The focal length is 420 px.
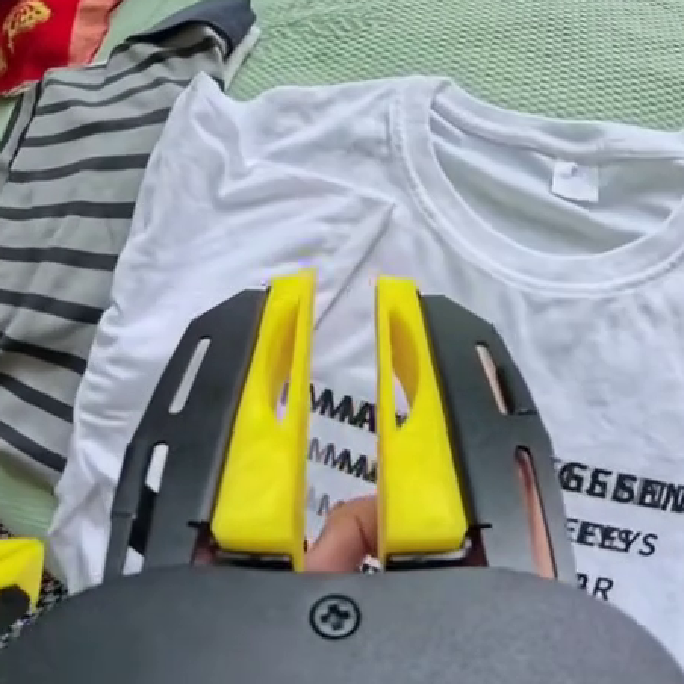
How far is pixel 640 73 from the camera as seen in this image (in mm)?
196

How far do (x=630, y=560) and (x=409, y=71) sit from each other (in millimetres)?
301

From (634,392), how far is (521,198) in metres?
0.11

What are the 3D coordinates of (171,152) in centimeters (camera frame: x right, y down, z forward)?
(-10.1, -10.9, 22.0)

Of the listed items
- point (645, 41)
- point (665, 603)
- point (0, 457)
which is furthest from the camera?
point (0, 457)

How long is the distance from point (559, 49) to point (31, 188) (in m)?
0.40

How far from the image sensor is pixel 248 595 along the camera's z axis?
5.0 centimetres

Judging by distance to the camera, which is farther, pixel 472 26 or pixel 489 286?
pixel 472 26

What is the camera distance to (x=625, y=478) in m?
0.17

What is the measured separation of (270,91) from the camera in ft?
0.78

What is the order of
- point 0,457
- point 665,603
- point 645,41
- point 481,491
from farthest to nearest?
1. point 0,457
2. point 645,41
3. point 665,603
4. point 481,491

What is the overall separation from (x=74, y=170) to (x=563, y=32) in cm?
35.7

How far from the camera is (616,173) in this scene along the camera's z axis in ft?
0.61

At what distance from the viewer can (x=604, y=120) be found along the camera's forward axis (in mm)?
197

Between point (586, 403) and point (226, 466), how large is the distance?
0.17m

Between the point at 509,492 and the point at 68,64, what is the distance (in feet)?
1.86

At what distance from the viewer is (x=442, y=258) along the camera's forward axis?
0.672 feet

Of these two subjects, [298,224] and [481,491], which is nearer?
[481,491]

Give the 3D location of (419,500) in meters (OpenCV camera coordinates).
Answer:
(0.013, 0.026, 0.067)

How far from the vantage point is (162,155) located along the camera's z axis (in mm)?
221

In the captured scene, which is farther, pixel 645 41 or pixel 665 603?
pixel 645 41

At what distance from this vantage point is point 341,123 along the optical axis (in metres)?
0.23

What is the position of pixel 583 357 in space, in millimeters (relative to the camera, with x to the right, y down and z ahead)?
(113, 9, 181)
